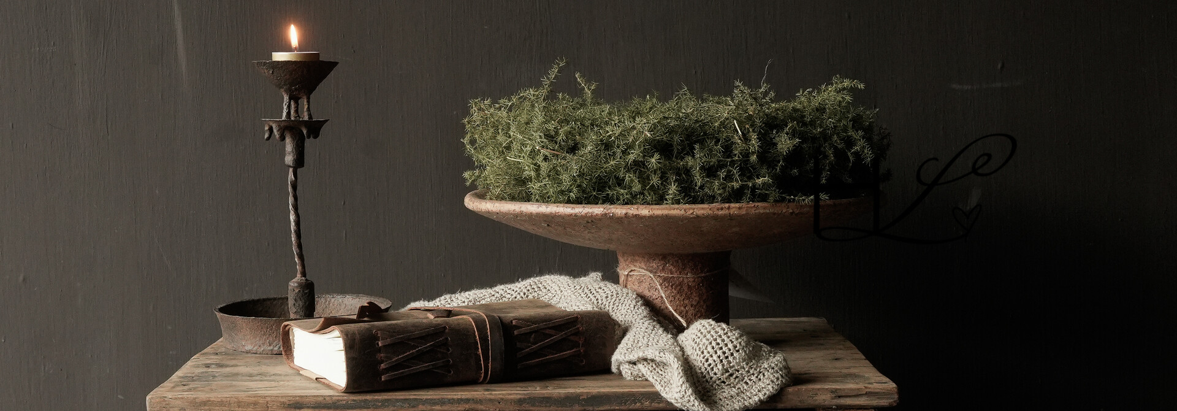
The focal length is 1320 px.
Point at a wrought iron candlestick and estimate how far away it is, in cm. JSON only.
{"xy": [294, 140], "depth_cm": 111.7}
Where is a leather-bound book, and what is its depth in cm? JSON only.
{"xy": [451, 346], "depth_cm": 99.8}
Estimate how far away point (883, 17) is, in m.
1.408
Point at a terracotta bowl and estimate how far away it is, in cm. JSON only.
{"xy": [670, 240], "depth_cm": 104.0}
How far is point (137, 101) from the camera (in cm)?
143.9
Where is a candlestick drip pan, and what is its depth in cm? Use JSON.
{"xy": [271, 318], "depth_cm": 110.5}
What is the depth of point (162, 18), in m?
1.431
